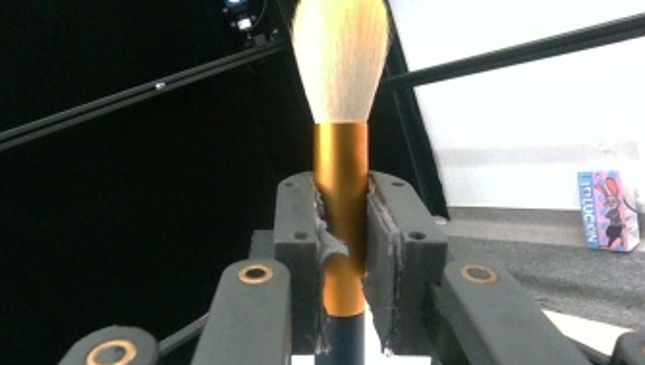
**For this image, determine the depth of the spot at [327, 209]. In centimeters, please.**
9.8 cm

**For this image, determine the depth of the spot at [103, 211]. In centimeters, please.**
117.7 cm

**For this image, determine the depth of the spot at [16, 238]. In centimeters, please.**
104.1 cm

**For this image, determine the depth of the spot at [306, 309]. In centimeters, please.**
7.7 cm

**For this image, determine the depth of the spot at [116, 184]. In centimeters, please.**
119.5 cm

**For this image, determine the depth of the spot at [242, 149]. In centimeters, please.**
145.7 cm

